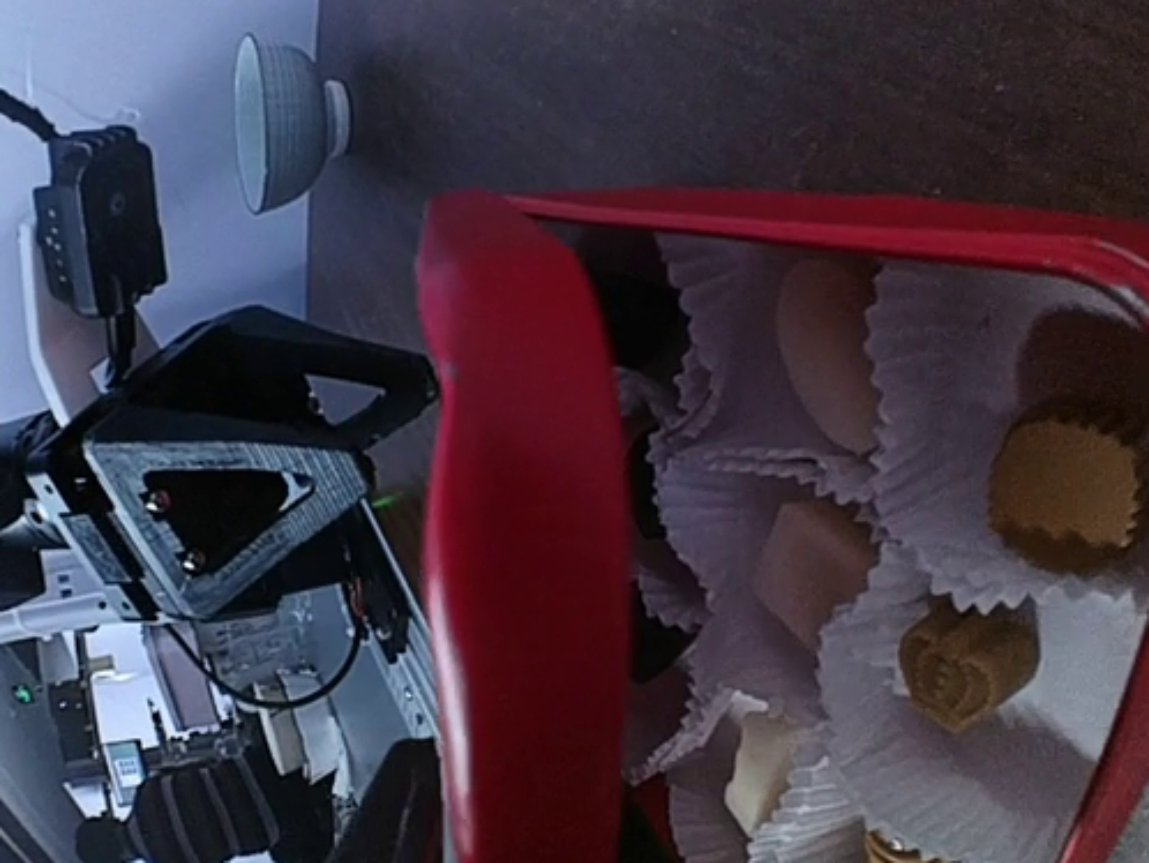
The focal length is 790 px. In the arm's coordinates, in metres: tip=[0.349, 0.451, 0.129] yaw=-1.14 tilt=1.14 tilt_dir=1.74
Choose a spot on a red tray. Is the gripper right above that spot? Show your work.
Red tray: pixel (527, 513)
Spot straight below the gripper: (962, 568)
Error right in the picture ~ 0.024 m (measured parallel to the ground, though from here the point appears left of the landing spot)
Error up in the picture ~ 0.047 m
Picture right, in the arm's axes = (cos(yaw), sin(yaw)) = (cos(-1.14), sin(-1.14)) = (0.418, -0.909)
Picture up, in the arm's axes = (-sin(yaw), cos(yaw)) = (0.909, 0.418)
Move = error right * picture right + error up * picture up = 0.024 * (0.418, -0.909) + 0.047 * (0.909, 0.418) = (0.053, -0.002) m
New position = tip + move = (0.349, 0.451) + (0.053, -0.002) = (0.402, 0.449) m
Distance to move = sqrt(0.053**2 + (-0.002)**2) = 0.053 m
Lined up (within 0.02 m)? 0.053 >= 0.02, so no
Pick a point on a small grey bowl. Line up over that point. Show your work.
Small grey bowl: pixel (291, 114)
Spot straight below the gripper: (962, 568)
Error right in the picture ~ -0.363 m
Error up in the picture ~ 0.130 m
Picture right, in the arm's axes = (cos(yaw), sin(yaw)) = (cos(-1.14), sin(-1.14)) = (0.418, -0.909)
Picture up, in the arm's axes = (-sin(yaw), cos(yaw)) = (0.909, 0.418)
Move = error right * picture right + error up * picture up = -0.363 * (0.418, -0.909) + 0.130 * (0.909, 0.418) = (-0.034, 0.384) m
New position = tip + move = (0.349, 0.451) + (-0.034, 0.384) = (0.315, 0.835) m
Distance to move = sqrt((-0.034)**2 + 0.384**2) = 0.386 m
Lined up before moving (within 0.02 m)? 0.386 >= 0.02, so no
